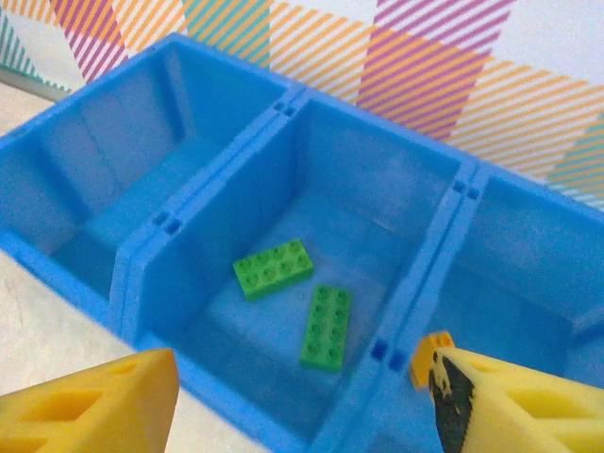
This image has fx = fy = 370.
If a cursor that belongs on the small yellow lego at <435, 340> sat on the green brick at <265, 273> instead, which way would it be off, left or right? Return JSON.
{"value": "left"}
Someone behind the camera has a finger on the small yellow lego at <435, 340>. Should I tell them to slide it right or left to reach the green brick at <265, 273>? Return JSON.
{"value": "left"}
